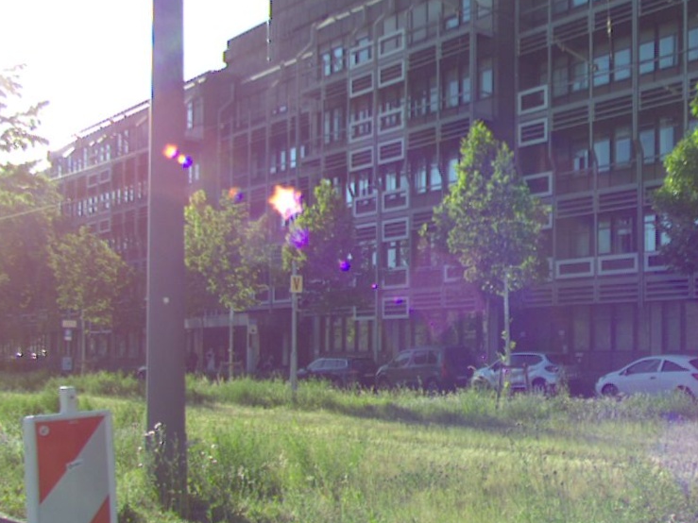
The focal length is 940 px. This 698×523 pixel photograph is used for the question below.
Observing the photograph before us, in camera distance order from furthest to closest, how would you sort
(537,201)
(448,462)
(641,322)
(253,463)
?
(641,322) > (537,201) > (448,462) > (253,463)

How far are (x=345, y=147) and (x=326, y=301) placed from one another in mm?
11200

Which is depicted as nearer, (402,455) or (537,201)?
(402,455)

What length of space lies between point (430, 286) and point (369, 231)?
6.20 m

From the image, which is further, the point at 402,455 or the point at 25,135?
the point at 25,135

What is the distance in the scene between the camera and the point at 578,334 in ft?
145

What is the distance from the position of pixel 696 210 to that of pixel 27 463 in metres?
24.6

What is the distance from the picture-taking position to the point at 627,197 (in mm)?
40798

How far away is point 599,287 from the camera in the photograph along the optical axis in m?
41.4

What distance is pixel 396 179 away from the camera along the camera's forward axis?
51.6 m

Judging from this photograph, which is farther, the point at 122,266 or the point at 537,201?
the point at 122,266

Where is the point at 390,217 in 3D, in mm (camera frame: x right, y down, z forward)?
(2296, -2234, 49906)

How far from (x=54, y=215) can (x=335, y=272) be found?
1840 inches

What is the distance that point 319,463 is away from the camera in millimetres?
9822

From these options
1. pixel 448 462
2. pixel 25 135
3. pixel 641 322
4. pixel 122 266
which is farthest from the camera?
pixel 122 266

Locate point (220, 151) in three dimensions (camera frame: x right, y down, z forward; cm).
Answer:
(-905, -767, 7039)

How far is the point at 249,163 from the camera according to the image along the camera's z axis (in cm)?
6675

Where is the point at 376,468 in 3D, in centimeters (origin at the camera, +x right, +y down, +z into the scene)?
(32, 227, 1051)

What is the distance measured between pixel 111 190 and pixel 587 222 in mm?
46927

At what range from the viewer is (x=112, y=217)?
257 feet

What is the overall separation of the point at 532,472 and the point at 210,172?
204 ft

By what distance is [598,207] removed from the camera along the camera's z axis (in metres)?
41.8

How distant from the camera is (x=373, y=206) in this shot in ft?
167
